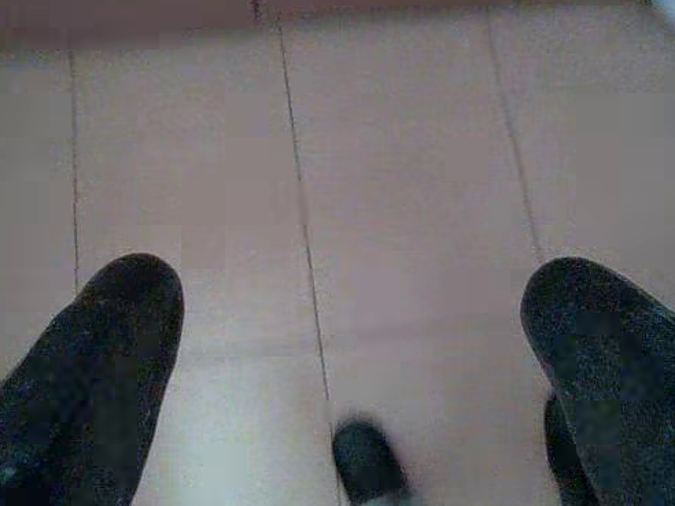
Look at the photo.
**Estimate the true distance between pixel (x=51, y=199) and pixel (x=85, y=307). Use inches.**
28.1 in.

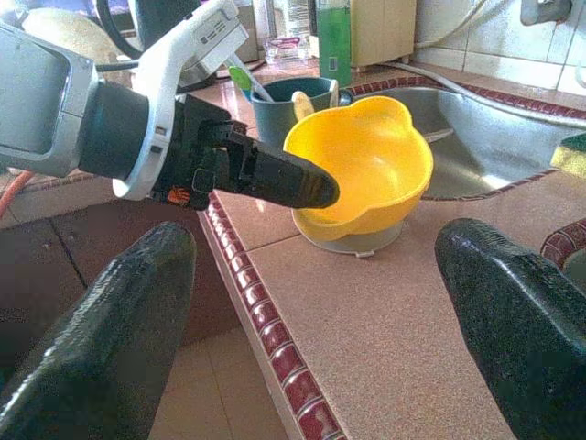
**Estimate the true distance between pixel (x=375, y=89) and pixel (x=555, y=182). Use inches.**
16.8 in.

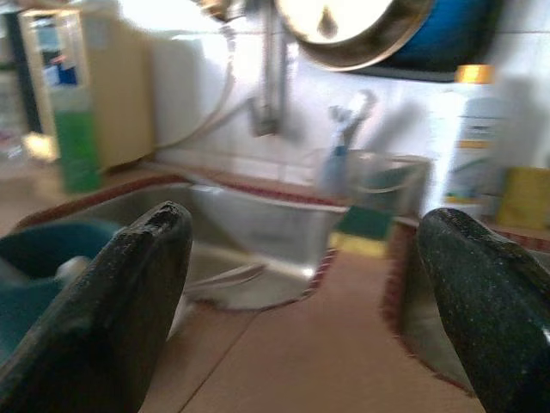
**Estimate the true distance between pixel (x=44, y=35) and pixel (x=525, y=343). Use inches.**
30.2 in.

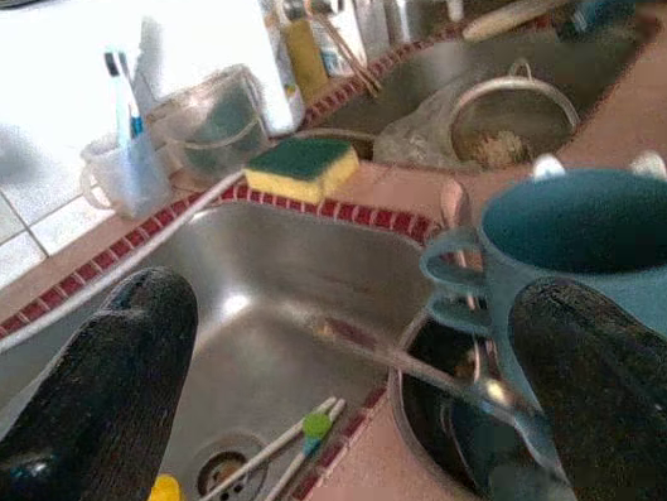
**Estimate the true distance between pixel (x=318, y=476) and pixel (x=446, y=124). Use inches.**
22.4 in.

